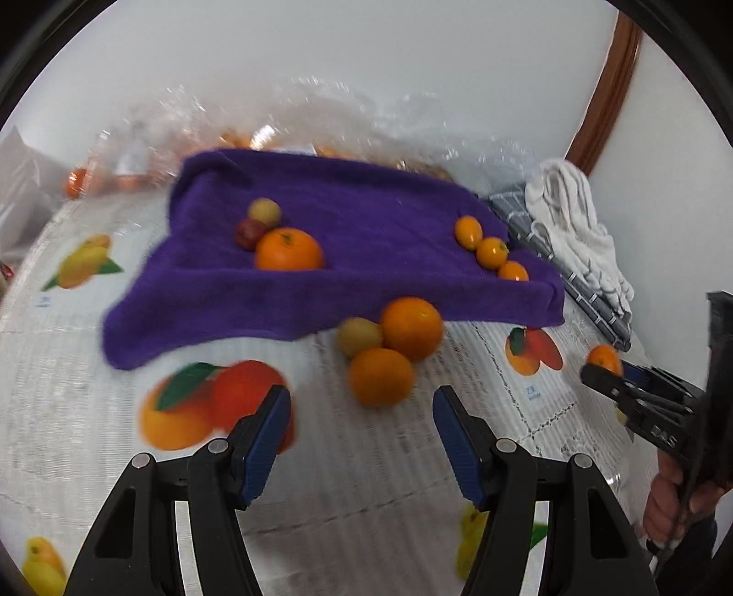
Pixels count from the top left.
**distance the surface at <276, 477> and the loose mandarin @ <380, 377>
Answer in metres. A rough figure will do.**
Around 0.07 metres, point to point.

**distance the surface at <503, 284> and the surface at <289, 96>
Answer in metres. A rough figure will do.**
Around 0.33 metres, point to point.

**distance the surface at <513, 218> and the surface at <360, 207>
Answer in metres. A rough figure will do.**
Around 0.24 metres, point to point.

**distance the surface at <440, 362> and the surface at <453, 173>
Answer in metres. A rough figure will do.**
Around 0.35 metres, point to point.

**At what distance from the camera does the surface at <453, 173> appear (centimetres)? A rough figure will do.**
The camera is 39 centimetres from the surface at <453, 173>.

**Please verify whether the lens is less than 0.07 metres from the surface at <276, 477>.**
No.

